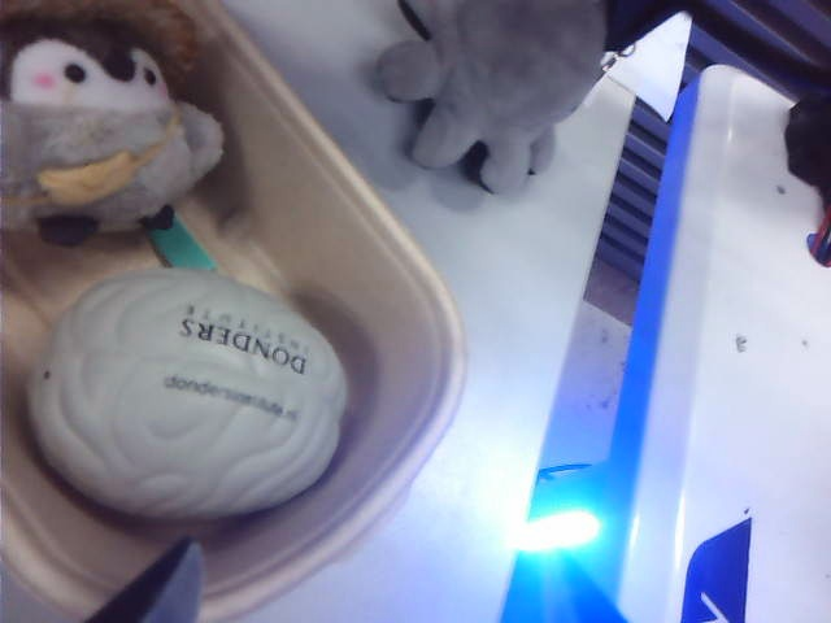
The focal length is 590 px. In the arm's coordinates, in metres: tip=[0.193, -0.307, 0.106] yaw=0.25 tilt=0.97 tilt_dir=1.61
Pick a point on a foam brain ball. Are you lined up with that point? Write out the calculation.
Foam brain ball: at (188, 383)
Where the gripper would land if it went straight down: (328, 557)
Offset right in the picture ≈ -0.034 m
Offset up in the picture ≈ 0.032 m
Picture right, in the arm's axes = (cos(yaw), sin(yaw)) = (cos(0.25), sin(0.25)) = (0.969, 0.247)
Picture up, in the arm's axes = (-sin(yaw), cos(yaw)) = (-0.247, 0.969)
Move = offset right × picture right + offset up × picture up = -0.034 × (0.969, 0.247) + 0.032 × (-0.247, 0.969) = (-0.041, 0.023) m
Goal = tip + move = (0.193, -0.307) + (-0.041, 0.023) = (0.152, -0.284) m
Distance to move = √((-0.041)² + 0.023²) = 0.047 m
Lined up (within 0.02 m)? 0.047 ≥ 0.02, so no
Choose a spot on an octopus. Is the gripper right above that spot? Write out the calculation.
Octopus: at (500, 78)
Where the gripper would land if it went straight down: (328, 557)
Offset right in the picture ≈ 0.046 m
Offset up in the picture ≈ 0.155 m
Picture right, in the arm's axes = (cos(yaw), sin(yaw)) = (cos(0.25), sin(0.25)) = (0.969, 0.247)
Picture up, in the arm's axes = (-sin(yaw), cos(yaw)) = (-0.247, 0.969)
Move = offset right × picture right + offset up × picture up = 0.046 × (0.969, 0.247) + 0.155 × (-0.247, 0.969) = (0.006, 0.162) m
Goal = tip + move = (0.193, -0.307) + (0.006, 0.162) = (0.199, -0.145) m
Distance to move = √(0.006² + 0.162²) = 0.162 m
Lined up (within 0.02 m)? 0.162 ≥ 0.02, so no
